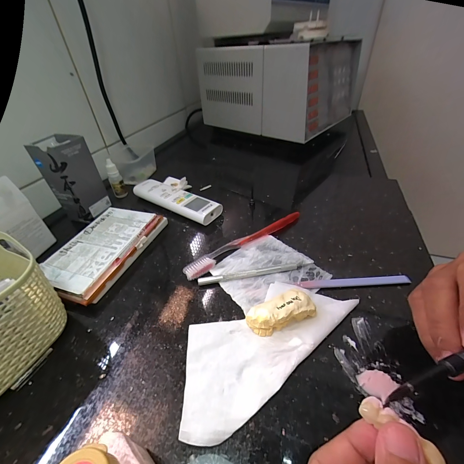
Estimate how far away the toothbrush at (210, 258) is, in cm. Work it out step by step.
Opposite edges: (185, 276), (295, 212)
Actual size across the view ≈ 17.1 cm
Apparent size = sqrt((295 - 185)^2 + (276 - 212)^2) = 127 px
Focal length ≈ 230 px
Depth = focal length * actual size / apparent size = 230 * 17.1 / 127 = 31.0 cm
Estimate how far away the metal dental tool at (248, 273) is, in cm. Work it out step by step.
Opposite edges: (197, 282), (313, 263)
Actual size across the view ≈ 13.7 cm
Apparent size = sqrt((313 - 197)^2 + (282 - 263)^2) = 118 px
Depth = focal length * actual size / apparent size = 230 * 13.7 / 118 = 26.7 cm
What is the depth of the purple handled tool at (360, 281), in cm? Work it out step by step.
Opposite edges: (299, 286), (409, 279)
Actual size across the view ≈ 12.2 cm
Apparent size = sqrt((409 - 299)^2 + (286 - 279)^2) = 110 px
Depth = focal length * actual size / apparent size = 230 * 12.2 / 110 = 25.5 cm
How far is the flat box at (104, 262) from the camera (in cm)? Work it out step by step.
Opposite edges: (58, 295), (157, 214)
Actual size across the view ≈ 17.0 cm
Apparent size = sqrt((157 - 58)^2 + (295 - 214)^2) = 128 px
Depth = focal length * actual size / apparent size = 230 * 17.0 / 128 = 30.5 cm
